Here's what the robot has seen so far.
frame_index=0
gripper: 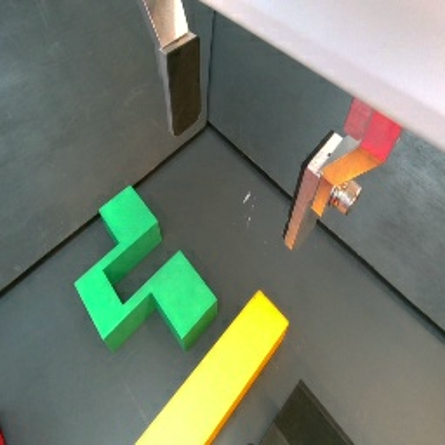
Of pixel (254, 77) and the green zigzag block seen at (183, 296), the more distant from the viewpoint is pixel (254, 77).
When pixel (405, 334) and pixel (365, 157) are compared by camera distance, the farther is pixel (405, 334).
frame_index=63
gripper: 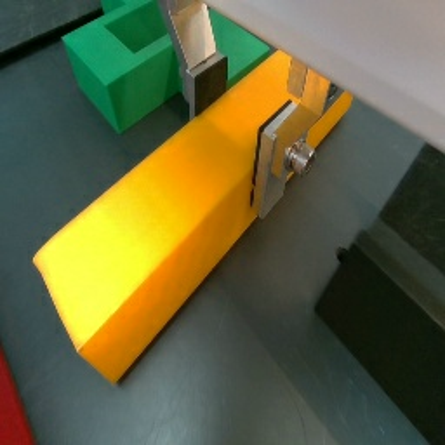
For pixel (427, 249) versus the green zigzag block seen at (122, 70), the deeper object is the green zigzag block seen at (122, 70).
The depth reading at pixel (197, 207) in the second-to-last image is 36.4cm.
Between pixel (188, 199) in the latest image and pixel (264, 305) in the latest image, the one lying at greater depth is pixel (264, 305) in the latest image.
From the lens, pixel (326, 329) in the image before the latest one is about 28.7cm away.
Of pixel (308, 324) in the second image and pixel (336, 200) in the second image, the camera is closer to pixel (308, 324) in the second image.
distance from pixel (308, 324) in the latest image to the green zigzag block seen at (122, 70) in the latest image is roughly 15.7cm
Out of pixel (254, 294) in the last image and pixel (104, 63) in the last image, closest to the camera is pixel (254, 294) in the last image.
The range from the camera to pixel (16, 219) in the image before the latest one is 30.1cm.
